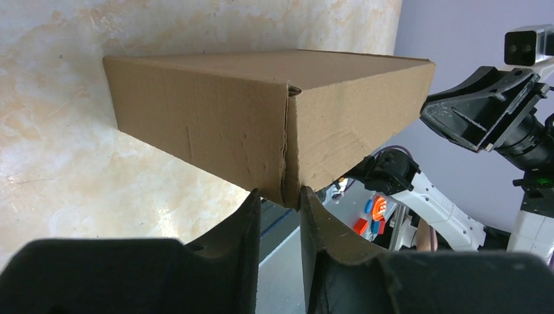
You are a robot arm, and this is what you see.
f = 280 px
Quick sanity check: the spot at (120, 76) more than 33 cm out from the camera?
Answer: No
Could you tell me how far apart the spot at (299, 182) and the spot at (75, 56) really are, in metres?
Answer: 0.191 m
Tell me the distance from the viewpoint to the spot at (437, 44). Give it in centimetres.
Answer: 69.8 cm
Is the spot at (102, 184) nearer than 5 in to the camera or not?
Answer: No
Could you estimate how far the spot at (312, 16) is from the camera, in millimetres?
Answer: 408 mm
